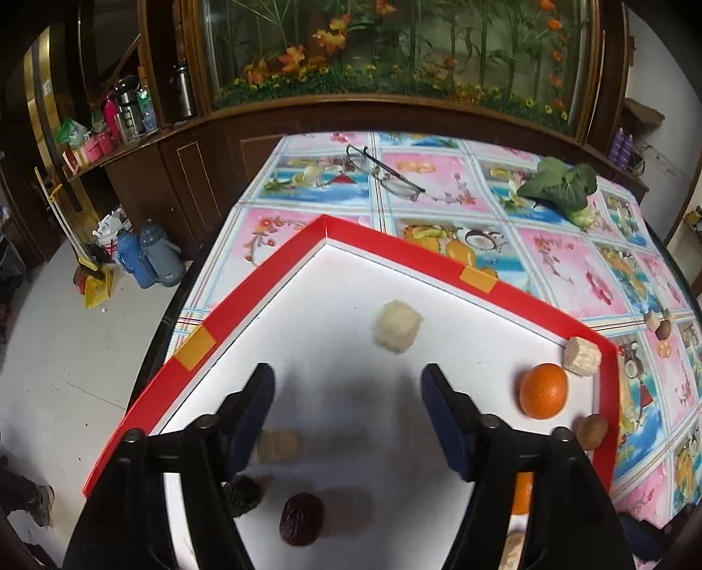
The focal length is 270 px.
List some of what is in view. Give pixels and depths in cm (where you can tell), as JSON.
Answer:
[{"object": "red-rimmed tray", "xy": [246, 303], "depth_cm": 15.3}, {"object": "pale sugarcane chunk", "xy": [397, 327]}]

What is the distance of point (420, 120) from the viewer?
859 millimetres

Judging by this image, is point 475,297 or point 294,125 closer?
point 475,297

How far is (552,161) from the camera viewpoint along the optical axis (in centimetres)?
25.3

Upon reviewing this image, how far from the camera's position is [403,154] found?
1.059 ft

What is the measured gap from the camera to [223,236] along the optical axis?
21.5 cm

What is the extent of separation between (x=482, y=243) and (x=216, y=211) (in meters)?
1.26

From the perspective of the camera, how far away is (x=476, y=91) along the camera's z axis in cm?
76.5

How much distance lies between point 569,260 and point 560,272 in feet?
0.11

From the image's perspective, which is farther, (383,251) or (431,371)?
(383,251)

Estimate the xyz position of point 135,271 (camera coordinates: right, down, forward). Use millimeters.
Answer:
(-1071, -132, 1052)

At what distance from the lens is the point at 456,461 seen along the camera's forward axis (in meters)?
0.07

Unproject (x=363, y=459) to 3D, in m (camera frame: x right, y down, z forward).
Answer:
(0.007, 0.077, 0.112)

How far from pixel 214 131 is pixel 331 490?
4.036 ft

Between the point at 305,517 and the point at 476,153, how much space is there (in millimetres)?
439

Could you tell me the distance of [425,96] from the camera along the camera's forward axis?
814 millimetres

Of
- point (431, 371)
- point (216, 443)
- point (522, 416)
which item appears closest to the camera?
point (216, 443)

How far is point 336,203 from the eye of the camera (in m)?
0.26
